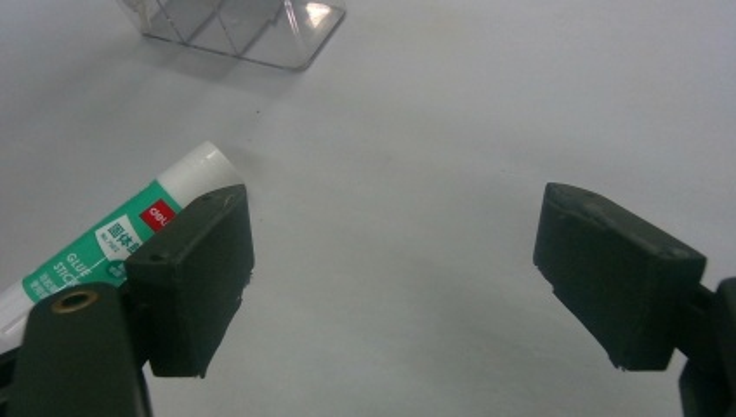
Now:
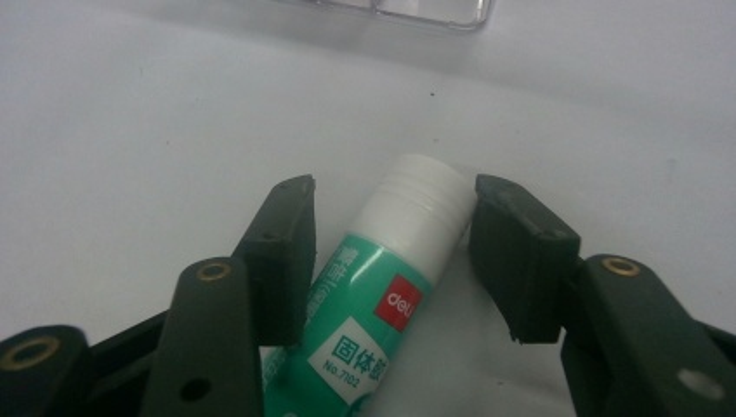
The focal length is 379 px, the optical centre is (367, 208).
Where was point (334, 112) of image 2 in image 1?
[194, 120]
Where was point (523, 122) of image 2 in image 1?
[307, 130]
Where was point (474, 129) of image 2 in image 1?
[275, 133]
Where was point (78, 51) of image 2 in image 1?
[49, 75]
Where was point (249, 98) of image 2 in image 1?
[145, 109]
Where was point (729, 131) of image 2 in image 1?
[431, 141]
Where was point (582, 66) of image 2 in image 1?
[358, 97]
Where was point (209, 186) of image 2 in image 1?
[103, 161]
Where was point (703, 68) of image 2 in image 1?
[433, 102]
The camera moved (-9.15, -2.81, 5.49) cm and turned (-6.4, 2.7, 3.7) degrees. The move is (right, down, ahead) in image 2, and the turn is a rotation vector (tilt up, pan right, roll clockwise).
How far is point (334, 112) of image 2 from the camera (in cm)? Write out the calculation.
Same point in image 1: (194, 120)
Lens distortion: small
Corrected for the turn = (194, 120) rotated by (6.4, -2.7, -3.7) degrees = (159, 84)
Disparity in x = 159 − 334 = -175 px
Pixels from centre = 159 − 367 = -208 px
Depth = (focal length × move right − pixels from centre × move ahead) / disparity = (379 × (-9.15) − (-208) × 5.49) / (-175) = (-3467.85 − (-1141.92)) / (-175) = -2325.93 / (-175) = 13.3 cm
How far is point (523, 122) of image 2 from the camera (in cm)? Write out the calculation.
Same point in image 1: (307, 130)
Lens distortion: small
Corrected for the turn = (307, 130) rotated by (6.4, -2.7, -3.7) degrees = (280, 89)
Disparity in x = 280 − 523 = -243 px
Pixels from centre = 280 − 367 = -87 px
Depth = (focal length × move right − pixels from centre × move ahead) / disparity = (379 × (-9.15) − (-87) × 5.49) / (-243) = (-3467.85 − (-477.63)) / (-243) = -2990.22 / (-243) = 12.3 cm
